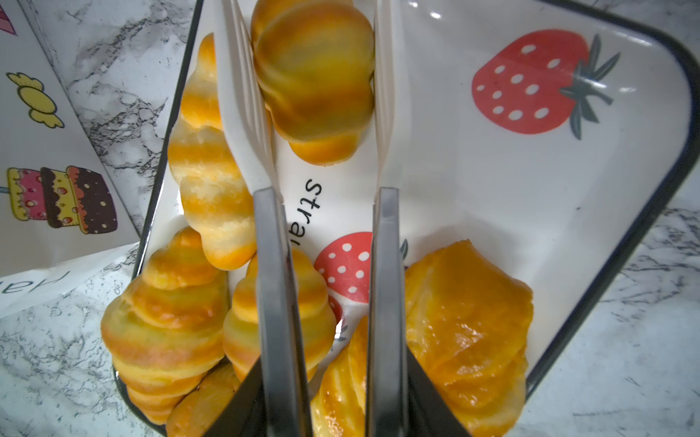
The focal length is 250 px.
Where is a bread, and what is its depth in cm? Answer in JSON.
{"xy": [161, 323], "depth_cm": 14.9}
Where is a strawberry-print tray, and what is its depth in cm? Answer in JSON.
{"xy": [555, 144], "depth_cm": 13.1}
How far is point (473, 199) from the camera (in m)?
0.143
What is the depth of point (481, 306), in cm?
11.5
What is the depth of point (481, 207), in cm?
14.3
